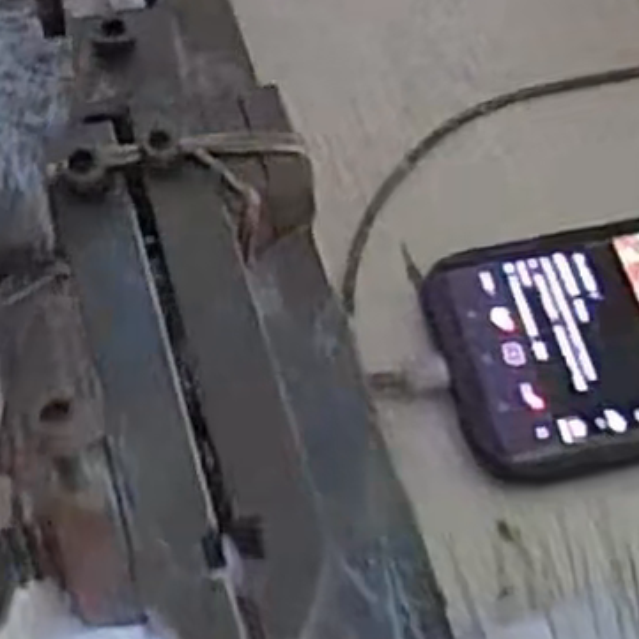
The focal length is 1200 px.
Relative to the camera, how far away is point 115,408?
0.728 feet

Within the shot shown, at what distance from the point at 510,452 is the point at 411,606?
0.079 meters

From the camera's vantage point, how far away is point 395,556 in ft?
1.077

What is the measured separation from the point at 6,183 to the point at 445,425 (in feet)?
0.517

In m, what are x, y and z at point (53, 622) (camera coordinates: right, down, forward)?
(-0.048, 0.054, 0.222)

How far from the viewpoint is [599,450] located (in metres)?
0.384

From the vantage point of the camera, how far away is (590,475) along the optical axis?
15.05 inches

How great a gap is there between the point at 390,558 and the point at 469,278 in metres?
0.117

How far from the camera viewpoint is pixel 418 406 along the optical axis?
0.392m

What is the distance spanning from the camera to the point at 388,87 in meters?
0.457

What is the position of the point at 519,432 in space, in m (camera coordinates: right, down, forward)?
(0.062, 0.034, 0.387)

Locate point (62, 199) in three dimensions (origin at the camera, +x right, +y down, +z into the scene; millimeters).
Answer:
(-53, -25, 245)

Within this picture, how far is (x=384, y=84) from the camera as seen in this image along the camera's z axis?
45.8 cm

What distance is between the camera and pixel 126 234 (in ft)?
0.794

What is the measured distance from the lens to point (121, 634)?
0.224 meters

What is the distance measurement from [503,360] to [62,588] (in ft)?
0.680
